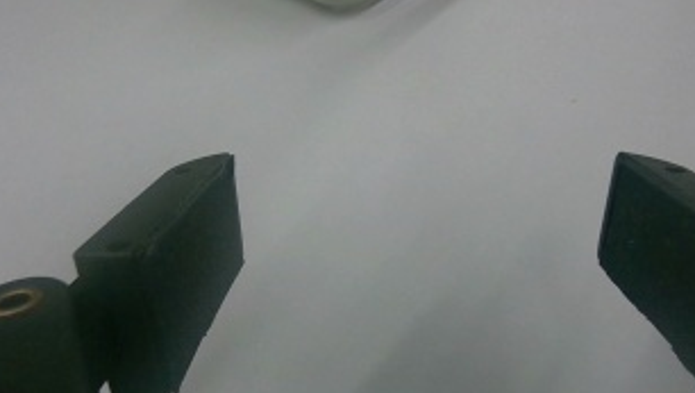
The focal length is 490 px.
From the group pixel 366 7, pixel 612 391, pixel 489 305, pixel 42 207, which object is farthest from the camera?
pixel 366 7

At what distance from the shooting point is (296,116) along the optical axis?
0.661ft

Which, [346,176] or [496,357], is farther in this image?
[346,176]

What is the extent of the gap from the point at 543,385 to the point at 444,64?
133 mm

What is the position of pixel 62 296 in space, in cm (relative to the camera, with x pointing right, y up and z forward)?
(-4.0, -1.4, 7.3)

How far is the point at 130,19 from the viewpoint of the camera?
10.94 inches

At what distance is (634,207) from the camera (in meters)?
0.085

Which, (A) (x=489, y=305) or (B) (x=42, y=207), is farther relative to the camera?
(B) (x=42, y=207)

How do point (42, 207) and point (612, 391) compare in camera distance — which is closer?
point (612, 391)

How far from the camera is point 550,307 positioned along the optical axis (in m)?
0.132

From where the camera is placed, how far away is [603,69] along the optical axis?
18.4cm

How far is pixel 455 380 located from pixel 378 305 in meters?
0.030

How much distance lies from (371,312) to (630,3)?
177 mm

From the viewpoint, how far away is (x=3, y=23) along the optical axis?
0.303 meters

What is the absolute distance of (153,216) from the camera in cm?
8.3

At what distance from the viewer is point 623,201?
0.290 feet

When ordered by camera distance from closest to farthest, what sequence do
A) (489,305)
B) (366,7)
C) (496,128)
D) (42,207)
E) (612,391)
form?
(612,391) → (489,305) → (496,128) → (42,207) → (366,7)

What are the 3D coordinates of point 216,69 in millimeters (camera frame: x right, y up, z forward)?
(-59, 59, 233)

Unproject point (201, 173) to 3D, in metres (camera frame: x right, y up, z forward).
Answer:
(-0.028, 0.004, 0.097)

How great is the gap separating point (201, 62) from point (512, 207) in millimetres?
162

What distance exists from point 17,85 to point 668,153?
0.291 meters

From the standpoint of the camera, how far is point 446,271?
0.477 feet

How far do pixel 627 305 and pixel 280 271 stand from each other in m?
0.102
